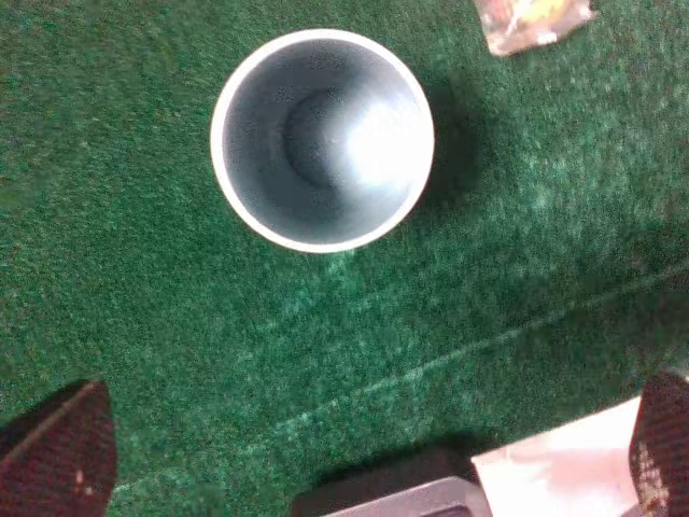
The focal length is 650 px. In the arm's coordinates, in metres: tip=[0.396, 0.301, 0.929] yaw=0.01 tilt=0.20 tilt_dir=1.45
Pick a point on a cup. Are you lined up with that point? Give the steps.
Cup: at (321, 126)
Where the gripper would land: (344, 239)
Offset right in the picture ~ -0.010 m
Offset up in the picture ~ 0.056 m
Picture right, in the arm's axes = (cos(yaw), sin(yaw)) = (cos(0.01), sin(0.01)) = (1.000, 0.010)
Picture up, in the arm's axes = (-sin(yaw), cos(yaw)) = (-0.010, 1.000)
Move = offset right * picture right + offset up * picture up = -0.010 * (1.000, 0.010) + 0.056 * (-0.010, 1.000) = (-0.011, 0.056) m
Goal = tip + move = (0.396, 0.301) + (-0.011, 0.056) = (0.385, 0.357) m
Length of the move = sqrt((-0.011)**2 + 0.056**2) = 0.057 m
Lined up (within 0.02 m)? 0.057 >= 0.02, so no
